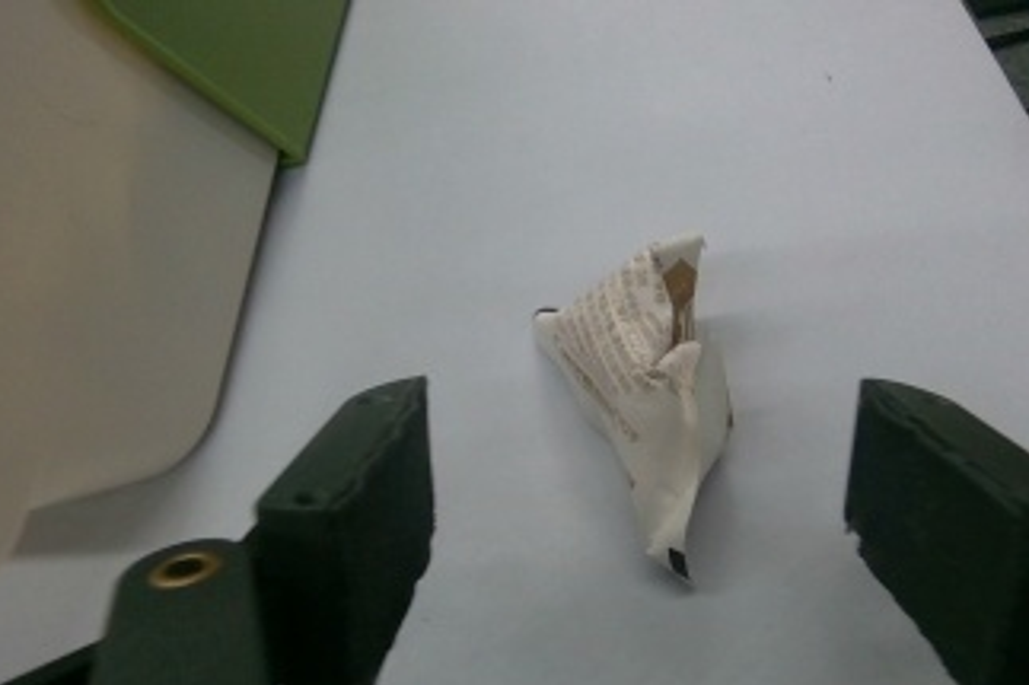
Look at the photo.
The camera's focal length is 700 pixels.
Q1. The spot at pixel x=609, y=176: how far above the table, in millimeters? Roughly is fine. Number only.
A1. 0

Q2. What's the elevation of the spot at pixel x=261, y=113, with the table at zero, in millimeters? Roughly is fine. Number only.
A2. 23

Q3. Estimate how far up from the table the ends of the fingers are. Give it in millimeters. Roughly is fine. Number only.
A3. 25

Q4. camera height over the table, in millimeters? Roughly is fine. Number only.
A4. 126

